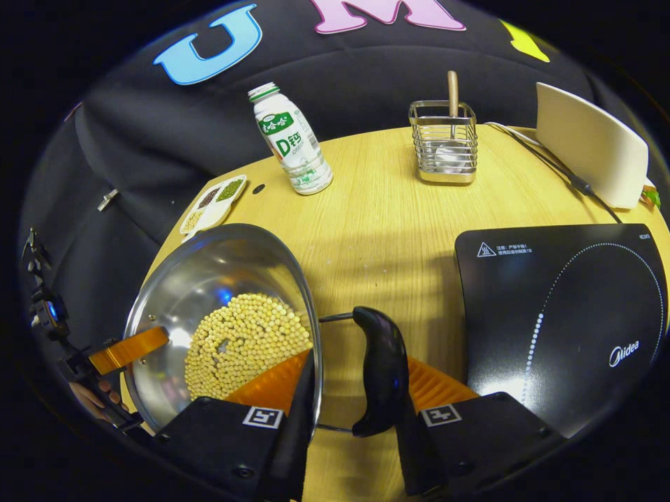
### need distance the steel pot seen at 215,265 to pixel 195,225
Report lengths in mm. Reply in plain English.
Estimated: 253 mm.

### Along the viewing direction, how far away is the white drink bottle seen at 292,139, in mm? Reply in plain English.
Estimated at 254 mm.

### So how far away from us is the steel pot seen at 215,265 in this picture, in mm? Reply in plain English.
210 mm, roughly.

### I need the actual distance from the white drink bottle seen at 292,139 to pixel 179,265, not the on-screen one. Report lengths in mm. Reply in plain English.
The distance is about 220 mm.

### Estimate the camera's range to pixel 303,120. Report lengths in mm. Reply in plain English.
I'd say 250 mm.

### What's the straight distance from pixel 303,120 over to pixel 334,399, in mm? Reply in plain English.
Somewhere around 355 mm.

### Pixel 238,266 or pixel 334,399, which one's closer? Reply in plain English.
The closer one is pixel 334,399.

